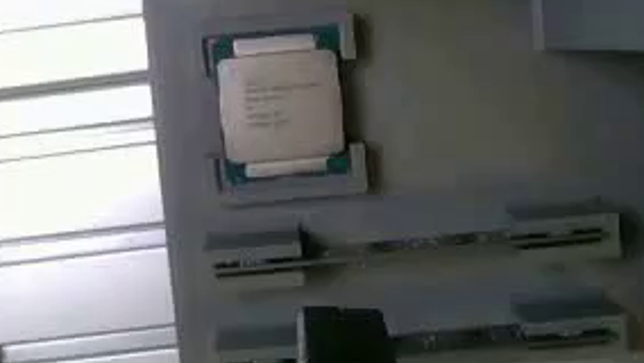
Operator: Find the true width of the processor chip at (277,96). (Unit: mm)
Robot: 43 mm.
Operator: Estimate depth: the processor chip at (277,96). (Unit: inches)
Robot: 12.3 in.
